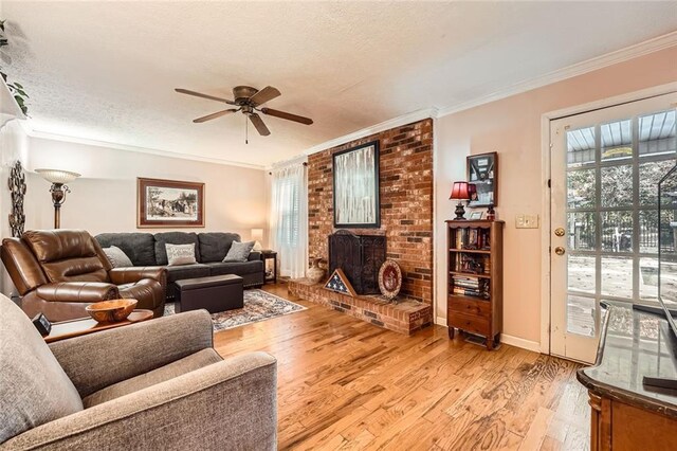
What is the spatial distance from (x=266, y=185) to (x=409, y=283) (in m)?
4.07

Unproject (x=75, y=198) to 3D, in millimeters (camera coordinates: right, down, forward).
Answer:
(-3880, -398, 4250)

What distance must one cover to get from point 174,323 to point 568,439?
2.13 meters

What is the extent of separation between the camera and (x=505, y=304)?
2.70 m

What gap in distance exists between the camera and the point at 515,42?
6.55 feet

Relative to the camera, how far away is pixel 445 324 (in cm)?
310

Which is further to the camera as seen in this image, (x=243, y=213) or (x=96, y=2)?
(x=243, y=213)

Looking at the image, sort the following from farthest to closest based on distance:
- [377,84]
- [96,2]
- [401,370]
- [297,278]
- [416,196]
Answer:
[297,278], [416,196], [377,84], [401,370], [96,2]

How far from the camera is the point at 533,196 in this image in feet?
8.28

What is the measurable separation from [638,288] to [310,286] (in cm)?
333

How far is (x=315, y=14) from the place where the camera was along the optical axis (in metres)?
1.71

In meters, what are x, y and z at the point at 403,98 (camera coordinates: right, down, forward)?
(0.66, -1.27, 2.90)

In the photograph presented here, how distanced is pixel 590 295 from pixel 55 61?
4.57 meters

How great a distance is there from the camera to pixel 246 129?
12.1 feet

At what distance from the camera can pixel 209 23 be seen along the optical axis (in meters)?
1.79

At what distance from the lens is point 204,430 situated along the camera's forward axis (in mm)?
853

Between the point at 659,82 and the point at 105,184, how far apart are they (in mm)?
6347

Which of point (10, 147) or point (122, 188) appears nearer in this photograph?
point (10, 147)

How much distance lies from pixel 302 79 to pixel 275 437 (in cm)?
250

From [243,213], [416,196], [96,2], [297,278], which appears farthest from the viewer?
[243,213]

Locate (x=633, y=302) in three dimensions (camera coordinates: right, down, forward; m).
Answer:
(2.15, 0.56, 2.10)

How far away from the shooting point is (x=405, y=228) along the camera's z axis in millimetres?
3422

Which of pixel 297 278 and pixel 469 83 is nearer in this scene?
pixel 469 83
